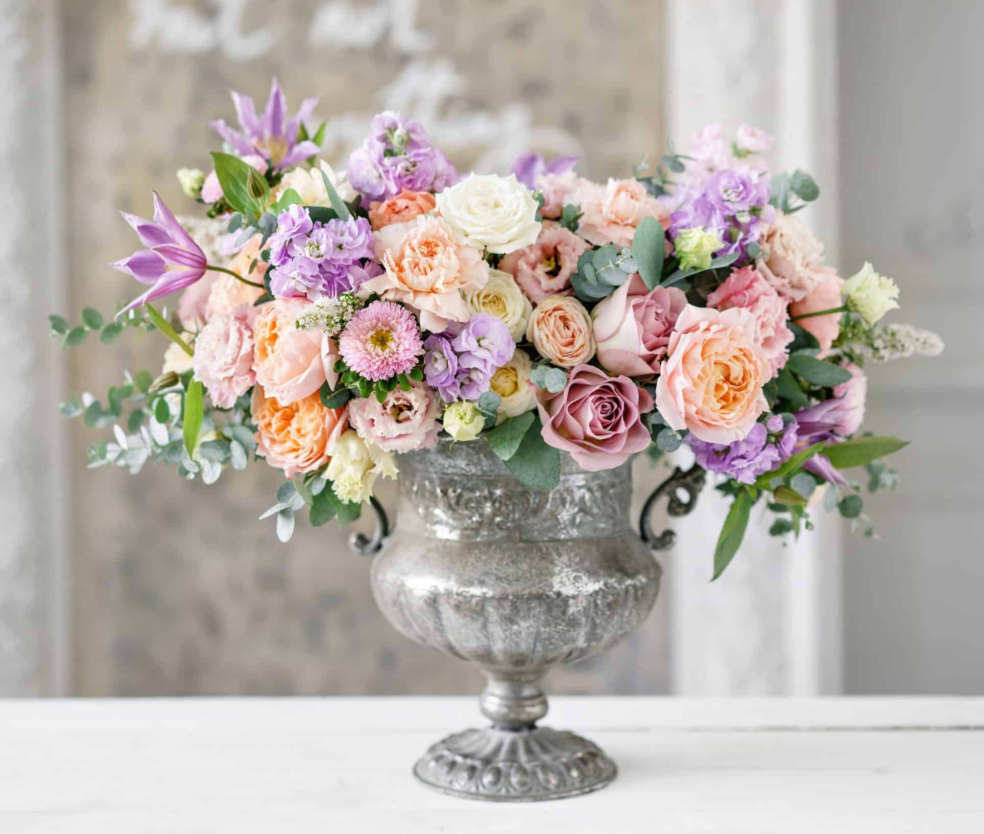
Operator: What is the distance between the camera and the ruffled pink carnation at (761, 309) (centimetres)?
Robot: The ruffled pink carnation at (761, 309) sits about 95.8 centimetres away.
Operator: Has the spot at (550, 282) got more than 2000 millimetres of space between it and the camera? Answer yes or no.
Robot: no
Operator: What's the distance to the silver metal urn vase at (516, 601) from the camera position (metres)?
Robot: I'd say 0.993 metres.
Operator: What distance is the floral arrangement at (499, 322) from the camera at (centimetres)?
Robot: Roughly 92.7 centimetres from the viewpoint.
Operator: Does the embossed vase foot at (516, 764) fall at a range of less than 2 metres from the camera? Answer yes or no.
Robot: yes
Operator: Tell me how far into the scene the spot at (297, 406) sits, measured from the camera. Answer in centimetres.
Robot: Somewhere near 95.5 centimetres.
